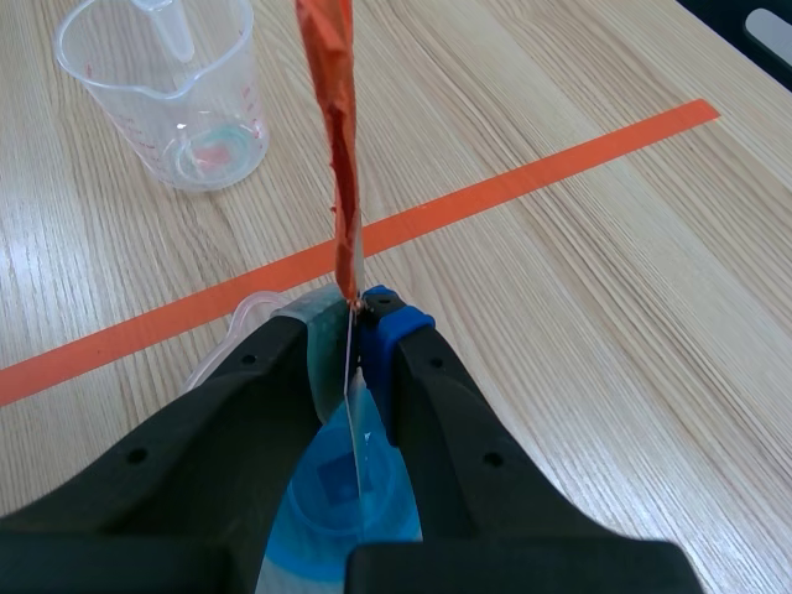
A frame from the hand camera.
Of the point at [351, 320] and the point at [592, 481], the point at [351, 320] is higher.
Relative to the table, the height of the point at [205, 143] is 0.039 m.
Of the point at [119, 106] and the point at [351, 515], the point at [351, 515] is lower.
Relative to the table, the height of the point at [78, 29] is 0.082 m.
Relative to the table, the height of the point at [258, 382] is 0.155 m.
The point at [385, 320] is 0.141 m above the table.
